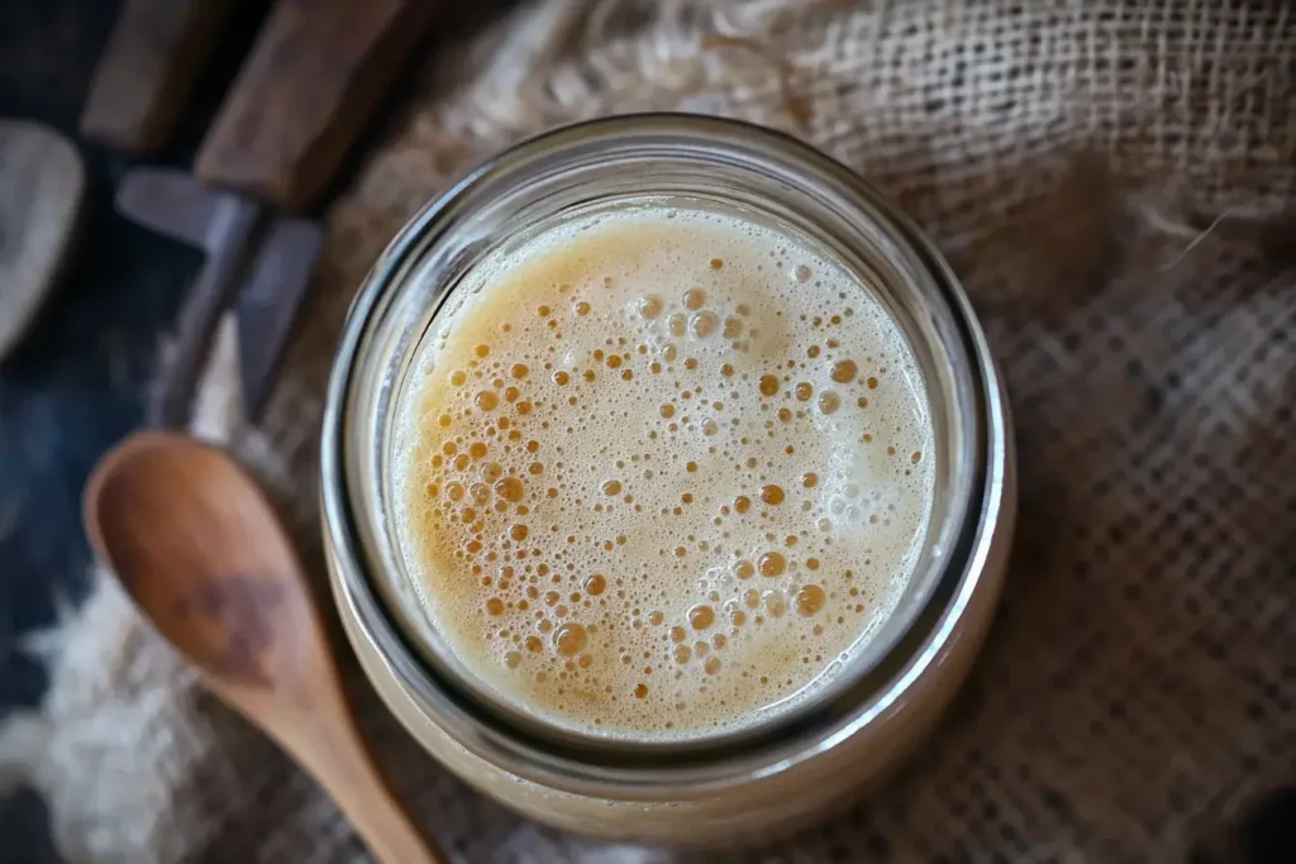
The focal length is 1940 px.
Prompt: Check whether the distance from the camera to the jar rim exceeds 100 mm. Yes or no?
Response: yes

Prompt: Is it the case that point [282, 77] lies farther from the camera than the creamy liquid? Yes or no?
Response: yes

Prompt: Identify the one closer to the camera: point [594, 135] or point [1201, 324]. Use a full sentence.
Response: Out of point [594, 135] and point [1201, 324], closest to the camera is point [594, 135].

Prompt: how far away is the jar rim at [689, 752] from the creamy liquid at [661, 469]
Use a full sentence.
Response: A straight line from the creamy liquid at [661, 469] to the jar rim at [689, 752] would be 44 mm long.

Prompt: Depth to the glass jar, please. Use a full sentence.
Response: In camera coordinates, the glass jar has a depth of 232 mm.

